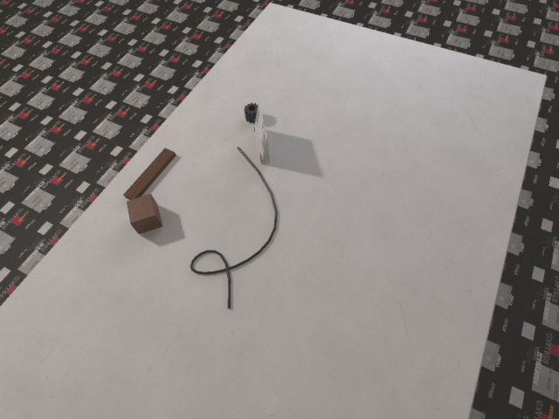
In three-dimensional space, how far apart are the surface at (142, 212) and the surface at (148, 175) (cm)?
approximately 8.9 centimetres
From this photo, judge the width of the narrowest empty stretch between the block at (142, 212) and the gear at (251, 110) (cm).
approximately 21.7 centimetres
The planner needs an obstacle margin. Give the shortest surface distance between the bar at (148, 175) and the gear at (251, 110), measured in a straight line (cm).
approximately 13.8 centimetres
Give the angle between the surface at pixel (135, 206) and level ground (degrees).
approximately 0 degrees
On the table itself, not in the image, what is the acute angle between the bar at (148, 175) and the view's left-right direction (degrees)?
approximately 61 degrees
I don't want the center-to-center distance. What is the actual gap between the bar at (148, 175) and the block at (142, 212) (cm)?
approximately 1.7 centimetres
